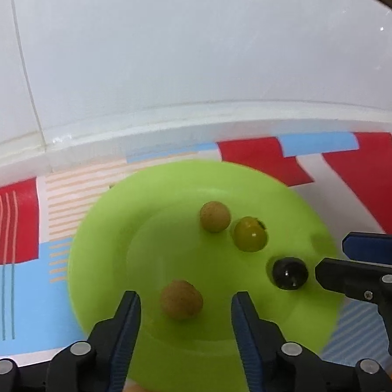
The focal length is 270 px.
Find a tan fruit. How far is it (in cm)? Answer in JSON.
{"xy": [215, 216], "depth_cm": 22.0}
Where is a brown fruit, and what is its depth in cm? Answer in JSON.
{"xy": [181, 298], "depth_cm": 16.7}
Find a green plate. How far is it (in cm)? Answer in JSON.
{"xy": [110, 239], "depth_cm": 21.3}
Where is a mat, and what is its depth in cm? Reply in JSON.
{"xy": [4, 218], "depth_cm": 23.0}
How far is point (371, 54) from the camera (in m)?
0.26
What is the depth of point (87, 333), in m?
0.16
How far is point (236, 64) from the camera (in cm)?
24.9
